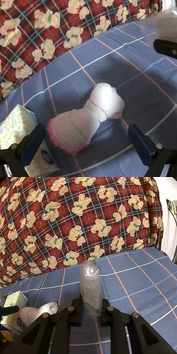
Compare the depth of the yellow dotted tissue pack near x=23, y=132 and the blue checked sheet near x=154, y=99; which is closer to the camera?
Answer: the yellow dotted tissue pack
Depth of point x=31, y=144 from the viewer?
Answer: 2.7 inches
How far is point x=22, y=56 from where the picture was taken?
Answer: 8.9 inches
